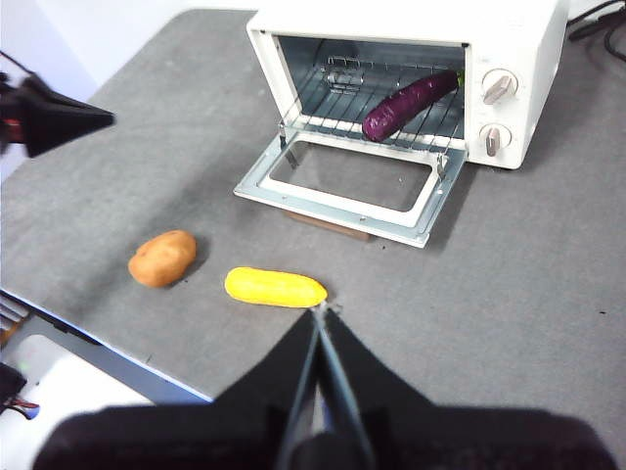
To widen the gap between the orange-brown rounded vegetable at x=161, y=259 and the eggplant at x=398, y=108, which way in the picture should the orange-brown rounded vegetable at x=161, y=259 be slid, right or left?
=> Left.
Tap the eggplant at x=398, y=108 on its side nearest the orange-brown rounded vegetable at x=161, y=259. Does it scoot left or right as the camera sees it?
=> Right.
